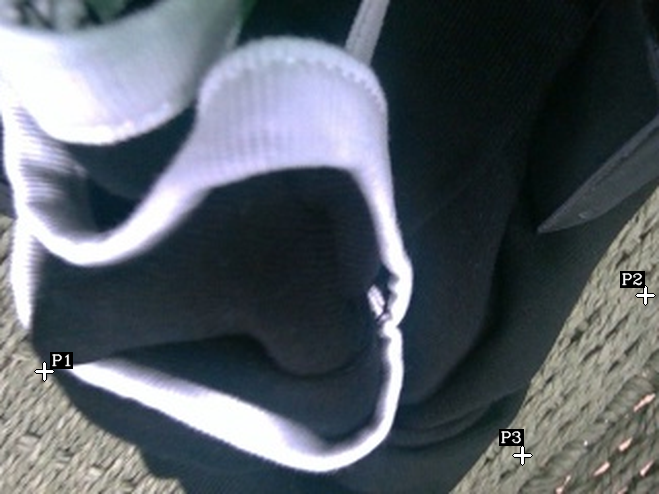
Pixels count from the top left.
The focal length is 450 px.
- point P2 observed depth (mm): 127
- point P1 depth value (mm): 128
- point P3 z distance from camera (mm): 140
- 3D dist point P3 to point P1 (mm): 145
